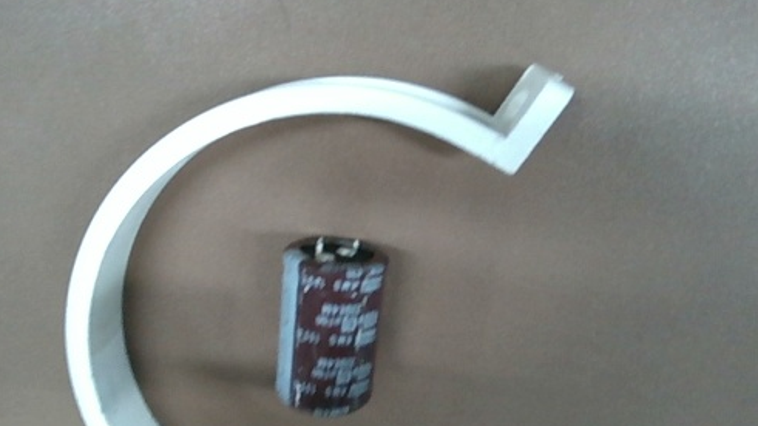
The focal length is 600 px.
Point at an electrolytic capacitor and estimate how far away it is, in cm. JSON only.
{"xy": [335, 324], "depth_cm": 16.3}
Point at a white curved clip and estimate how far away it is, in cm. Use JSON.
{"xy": [98, 327], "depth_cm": 17.9}
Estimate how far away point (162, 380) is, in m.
0.204
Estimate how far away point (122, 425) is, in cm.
18.9
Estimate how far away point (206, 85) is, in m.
0.172
